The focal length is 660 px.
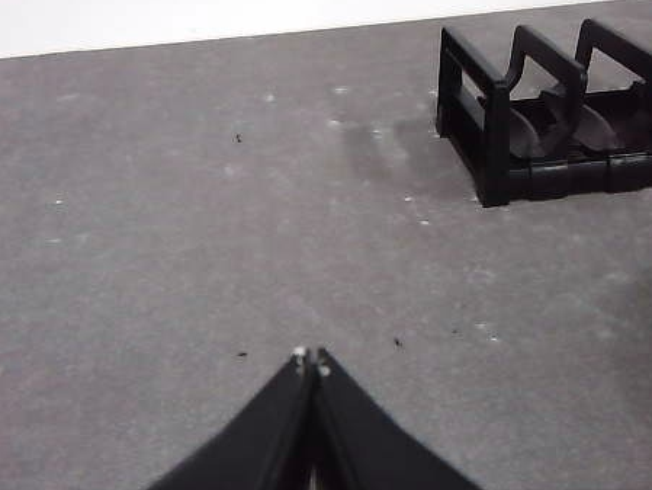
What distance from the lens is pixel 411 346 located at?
0.305 m

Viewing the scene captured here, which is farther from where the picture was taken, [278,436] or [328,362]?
[328,362]

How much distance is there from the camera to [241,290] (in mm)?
347

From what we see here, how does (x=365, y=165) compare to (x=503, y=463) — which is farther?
(x=365, y=165)

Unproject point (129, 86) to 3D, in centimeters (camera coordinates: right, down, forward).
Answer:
(-18.2, -14.7, 60.9)

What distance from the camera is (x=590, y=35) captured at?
45.7 cm

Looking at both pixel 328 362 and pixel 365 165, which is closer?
pixel 328 362

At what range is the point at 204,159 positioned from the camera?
1.557 feet

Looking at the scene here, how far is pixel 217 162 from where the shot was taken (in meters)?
0.469

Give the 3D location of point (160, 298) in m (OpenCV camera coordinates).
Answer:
(-0.087, 0.028, 0.344)

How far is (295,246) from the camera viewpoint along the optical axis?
14.81 inches

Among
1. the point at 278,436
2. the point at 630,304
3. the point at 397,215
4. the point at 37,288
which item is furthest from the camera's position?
the point at 397,215

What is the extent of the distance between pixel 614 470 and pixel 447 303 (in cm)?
10.8

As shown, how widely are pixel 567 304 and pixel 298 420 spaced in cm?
25.0

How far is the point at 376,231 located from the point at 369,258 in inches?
1.02

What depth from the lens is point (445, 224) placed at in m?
0.387

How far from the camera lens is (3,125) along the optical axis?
54.7 centimetres

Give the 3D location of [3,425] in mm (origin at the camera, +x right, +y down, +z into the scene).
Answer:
(-136, 76, 278)

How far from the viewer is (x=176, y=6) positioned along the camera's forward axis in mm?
696

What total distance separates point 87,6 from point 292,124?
1.033ft

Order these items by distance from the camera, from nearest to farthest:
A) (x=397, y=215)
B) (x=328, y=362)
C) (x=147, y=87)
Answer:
(x=328, y=362), (x=397, y=215), (x=147, y=87)

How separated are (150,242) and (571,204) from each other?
0.252 metres

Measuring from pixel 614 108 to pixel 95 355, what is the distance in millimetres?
398
